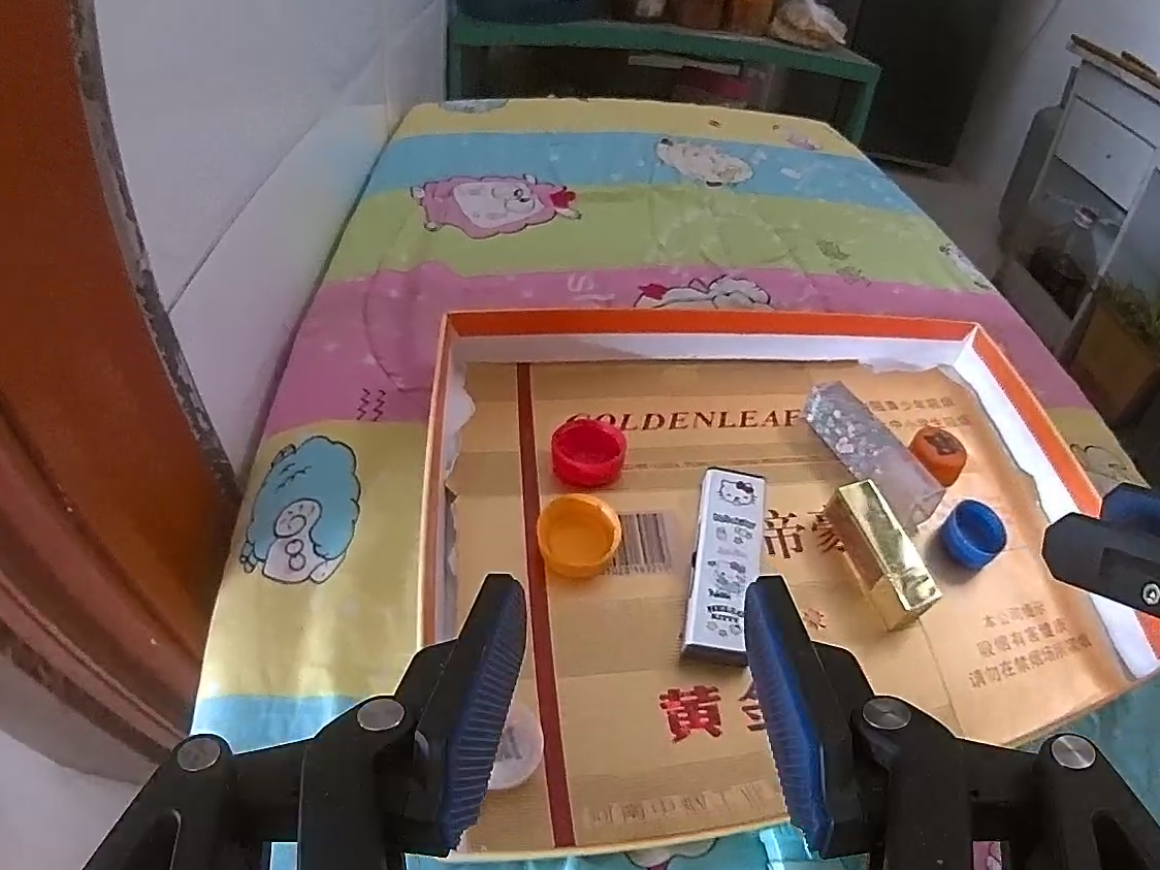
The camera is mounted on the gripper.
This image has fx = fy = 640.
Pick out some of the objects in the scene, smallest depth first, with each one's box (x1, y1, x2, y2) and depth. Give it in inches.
- white bottle cap: [488, 702, 543, 791], 7.1 in
- gold rectangular box: [826, 480, 942, 630], 8.8 in
- orange bottle cap: [537, 493, 622, 579], 9.1 in
- white rectangular box: [681, 469, 766, 665], 9.5 in
- blue bottle cap: [938, 500, 1007, 571], 10.2 in
- red bottle cap: [551, 419, 627, 488], 10.4 in
- orange bottle cap: [909, 426, 968, 487], 11.1 in

